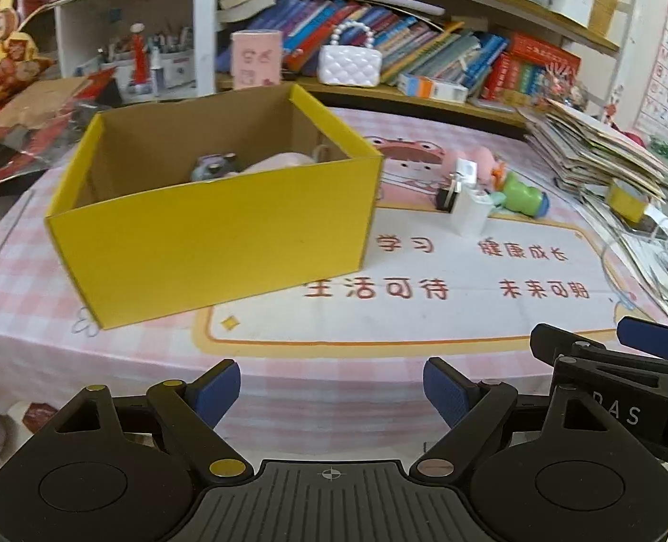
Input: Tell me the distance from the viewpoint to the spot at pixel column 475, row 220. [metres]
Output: 0.374 m or so.
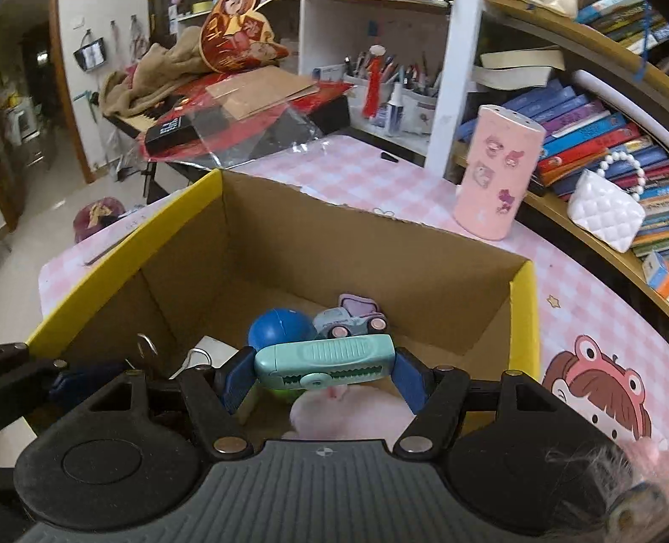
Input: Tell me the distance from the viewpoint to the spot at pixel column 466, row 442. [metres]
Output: 0.054 m or so.
